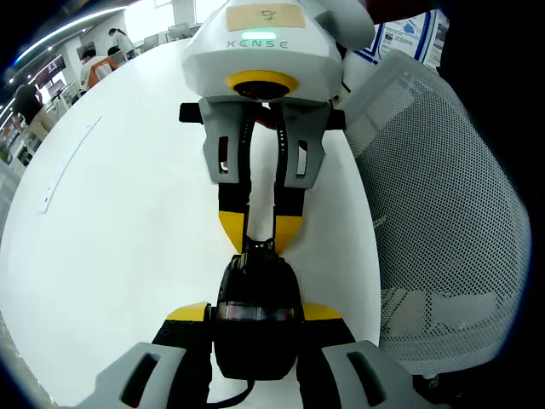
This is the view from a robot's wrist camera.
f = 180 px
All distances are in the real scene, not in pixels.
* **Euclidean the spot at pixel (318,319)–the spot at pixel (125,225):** 0.23 metres
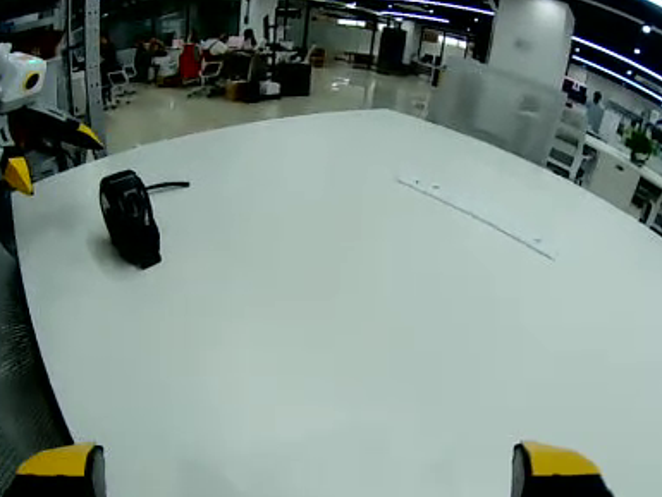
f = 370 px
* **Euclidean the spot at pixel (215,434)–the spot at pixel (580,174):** 3.23 metres
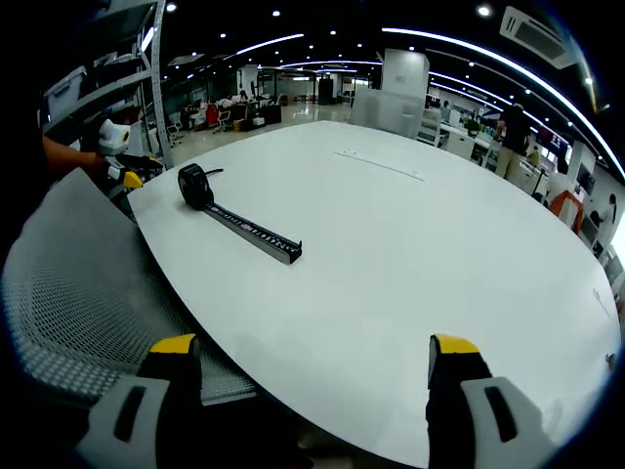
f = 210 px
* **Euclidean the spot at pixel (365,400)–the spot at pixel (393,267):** 0.18 metres
